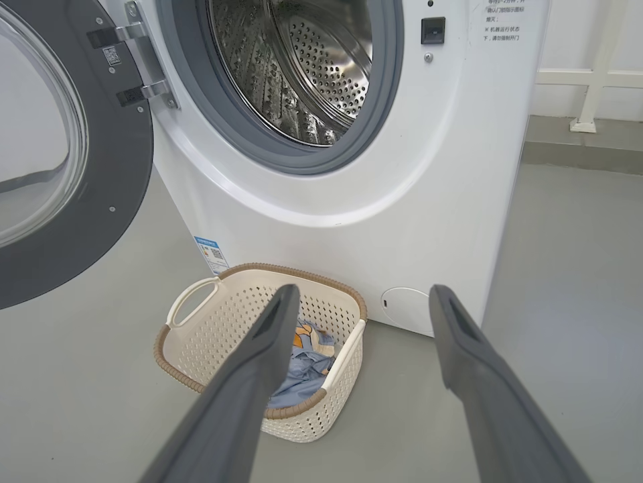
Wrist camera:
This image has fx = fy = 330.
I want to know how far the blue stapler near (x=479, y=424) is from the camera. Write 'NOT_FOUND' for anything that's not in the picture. NOT_FOUND
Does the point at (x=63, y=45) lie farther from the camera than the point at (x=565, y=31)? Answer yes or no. no
